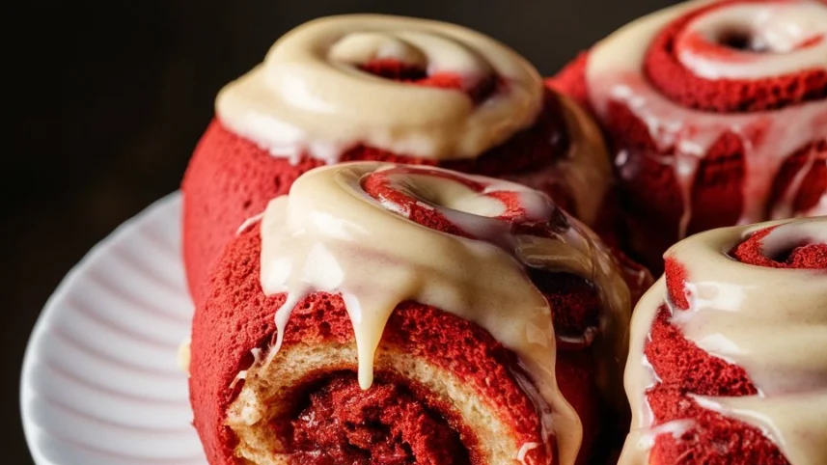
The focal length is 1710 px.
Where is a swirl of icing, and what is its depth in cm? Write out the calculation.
Location: (445, 275)
Edge pixels: (290, 192), (617, 367)
Size in the image = sqrt((617 - 290)^2 + (367 - 192)^2) = 371 px
True size ≈ 6.6 cm
Depth = focal length * true size / size in the image = 1710 * 6.6 / 371 = 30.4 cm
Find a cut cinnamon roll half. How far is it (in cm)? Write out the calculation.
Location: (412, 368)
Edge pixels: (202, 299), (602, 426)
Size in the image = sqrt((602 - 202)^2 + (426 - 299)^2) = 420 px
True size ≈ 7.5 cm
Depth = focal length * true size / size in the image = 1710 * 7.5 / 420 = 30.5 cm
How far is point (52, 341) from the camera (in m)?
0.380
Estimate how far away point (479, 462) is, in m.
0.305
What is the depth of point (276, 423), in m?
0.313
